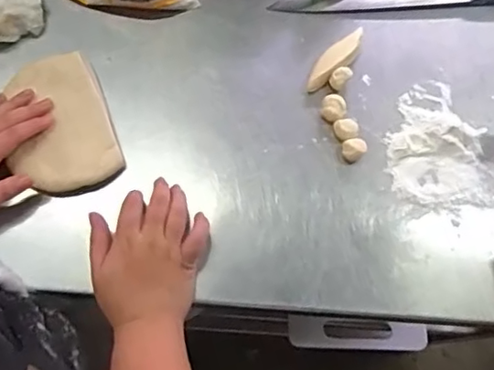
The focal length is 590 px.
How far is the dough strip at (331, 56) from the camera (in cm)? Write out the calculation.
Endpoints: (306, 83), (361, 37)
Actual span ~ 7.7 cm
Span in the image = sqrt((361 - 306)**2 + (83 - 37)**2) = 72 px
Depth = focal length * actual span / span in the image = 590 * 7.7 / 72 = 63.1 cm
